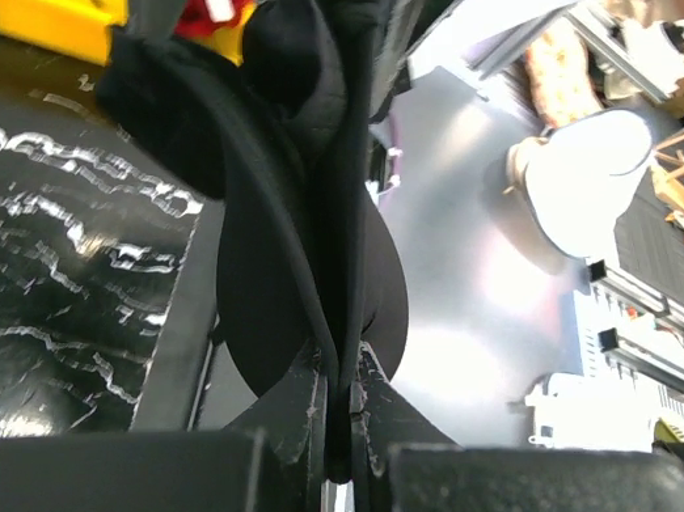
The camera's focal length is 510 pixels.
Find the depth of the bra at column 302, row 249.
About 12.9 cm.

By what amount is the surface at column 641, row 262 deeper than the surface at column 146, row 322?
by 217.6 cm

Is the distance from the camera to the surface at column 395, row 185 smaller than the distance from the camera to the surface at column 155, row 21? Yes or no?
no

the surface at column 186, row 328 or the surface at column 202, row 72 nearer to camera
The surface at column 202, row 72 is nearer the lens.

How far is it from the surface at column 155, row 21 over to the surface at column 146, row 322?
28.7 cm

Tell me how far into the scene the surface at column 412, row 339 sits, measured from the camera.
About 50.1 cm.

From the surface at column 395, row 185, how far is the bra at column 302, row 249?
Around 46.5 cm, point to point.

